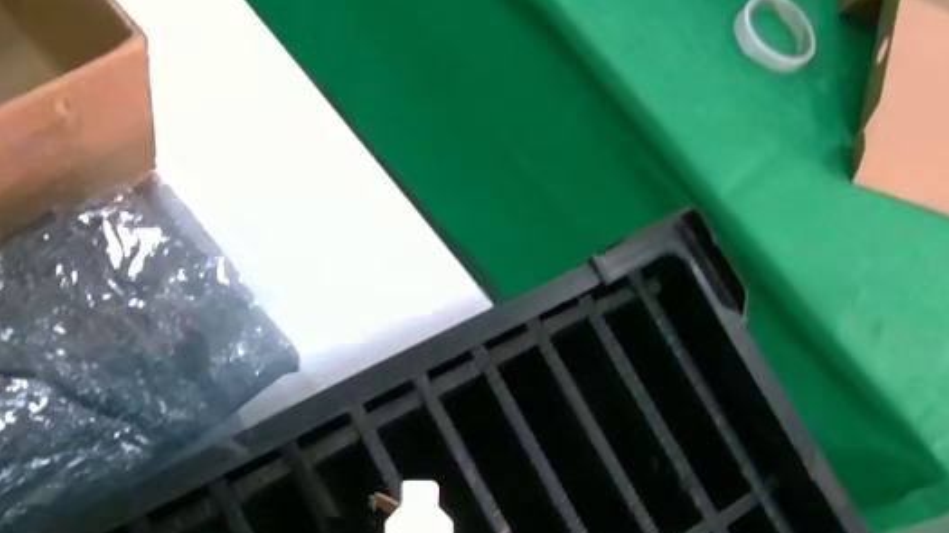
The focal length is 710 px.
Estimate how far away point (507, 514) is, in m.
0.387
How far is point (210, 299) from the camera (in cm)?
43.3
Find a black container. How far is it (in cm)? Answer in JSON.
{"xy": [555, 297], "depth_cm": 38.4}
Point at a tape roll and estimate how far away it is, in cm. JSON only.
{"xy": [772, 28], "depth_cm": 73.8}
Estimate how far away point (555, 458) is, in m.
0.398
